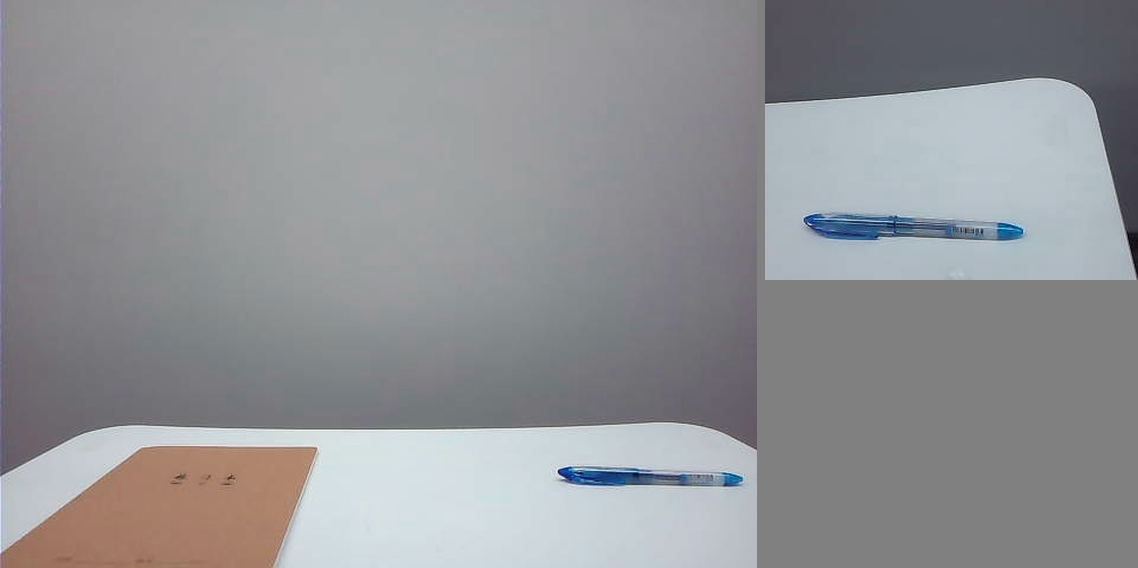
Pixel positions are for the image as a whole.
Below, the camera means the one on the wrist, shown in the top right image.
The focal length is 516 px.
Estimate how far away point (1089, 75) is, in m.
0.862
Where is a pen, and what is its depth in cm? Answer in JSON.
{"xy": [914, 229], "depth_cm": 35.6}
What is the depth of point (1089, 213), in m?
0.359
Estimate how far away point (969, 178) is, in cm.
39.4
